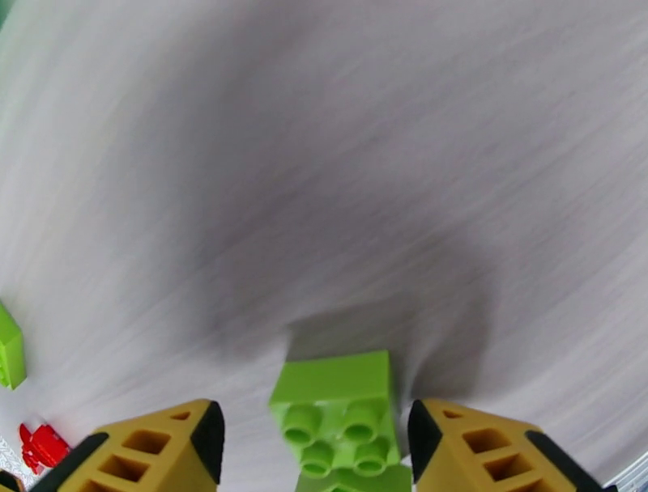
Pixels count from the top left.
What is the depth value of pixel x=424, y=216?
2.9 inches from the camera.
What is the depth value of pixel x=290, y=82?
2.7 inches from the camera.
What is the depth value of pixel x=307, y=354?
3.7 inches from the camera.
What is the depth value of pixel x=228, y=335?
3.8 inches from the camera.
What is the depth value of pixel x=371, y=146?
2.8 inches from the camera.
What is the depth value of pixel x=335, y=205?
3.0 inches from the camera.
